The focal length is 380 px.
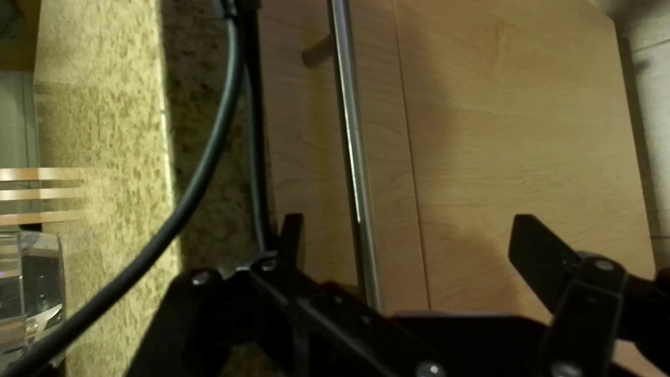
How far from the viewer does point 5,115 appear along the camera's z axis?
7.415 feet

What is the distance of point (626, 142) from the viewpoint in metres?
0.59

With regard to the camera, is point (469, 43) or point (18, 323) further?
point (18, 323)

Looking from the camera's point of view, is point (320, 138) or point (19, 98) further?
point (19, 98)

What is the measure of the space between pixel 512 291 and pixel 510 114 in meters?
0.16

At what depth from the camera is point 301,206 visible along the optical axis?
19.3cm

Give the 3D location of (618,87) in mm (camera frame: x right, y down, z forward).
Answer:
(441, -159, 603)

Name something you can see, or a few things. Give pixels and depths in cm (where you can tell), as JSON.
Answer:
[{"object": "speckled counter", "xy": [115, 131], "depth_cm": 18.4}, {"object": "drawer handle", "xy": [353, 152], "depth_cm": 18.3}, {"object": "black cable", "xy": [210, 160]}]

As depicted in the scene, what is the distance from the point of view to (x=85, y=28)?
24.6cm

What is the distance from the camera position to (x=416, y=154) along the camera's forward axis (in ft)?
0.86

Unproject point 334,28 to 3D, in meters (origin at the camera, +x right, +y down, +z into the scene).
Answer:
(-0.002, -0.079, 0.188)

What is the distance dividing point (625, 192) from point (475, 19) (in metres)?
0.39

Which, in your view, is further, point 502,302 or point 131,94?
point 502,302

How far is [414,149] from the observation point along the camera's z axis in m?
0.26

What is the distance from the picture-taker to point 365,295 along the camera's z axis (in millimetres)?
180

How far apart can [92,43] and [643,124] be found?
84.8 centimetres

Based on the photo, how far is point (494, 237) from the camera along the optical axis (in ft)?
1.01

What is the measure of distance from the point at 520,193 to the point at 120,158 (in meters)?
0.32
